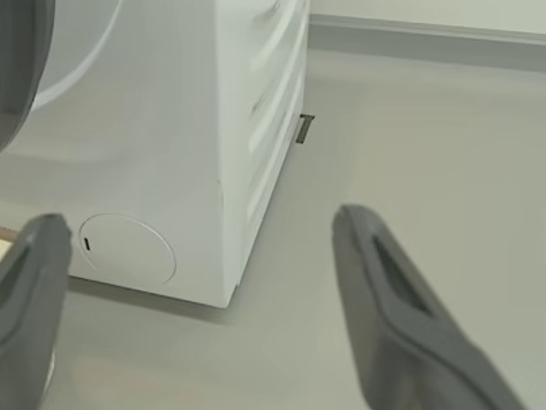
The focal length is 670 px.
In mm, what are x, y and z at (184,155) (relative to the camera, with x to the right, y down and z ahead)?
(-81, -45, 599)

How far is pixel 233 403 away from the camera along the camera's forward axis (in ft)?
2.20

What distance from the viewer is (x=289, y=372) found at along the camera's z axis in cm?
70.3

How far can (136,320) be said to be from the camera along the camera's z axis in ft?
2.44

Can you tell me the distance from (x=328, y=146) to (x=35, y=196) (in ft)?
1.56

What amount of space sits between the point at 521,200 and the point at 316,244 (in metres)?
0.30

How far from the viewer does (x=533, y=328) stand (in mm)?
766

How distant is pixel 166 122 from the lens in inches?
22.73

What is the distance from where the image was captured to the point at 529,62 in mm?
1242

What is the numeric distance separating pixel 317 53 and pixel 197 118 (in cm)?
71.9

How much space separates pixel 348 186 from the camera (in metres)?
0.94

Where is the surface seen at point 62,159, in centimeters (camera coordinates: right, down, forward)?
(-20.6, -4.4, 63.7)

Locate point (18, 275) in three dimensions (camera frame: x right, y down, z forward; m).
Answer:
(-0.035, 0.010, 0.091)

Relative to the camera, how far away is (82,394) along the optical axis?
669mm

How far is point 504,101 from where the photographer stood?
113.1 cm

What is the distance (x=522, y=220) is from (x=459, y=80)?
1.194 feet

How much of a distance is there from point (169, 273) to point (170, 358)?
87 millimetres

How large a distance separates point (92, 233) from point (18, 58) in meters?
0.30
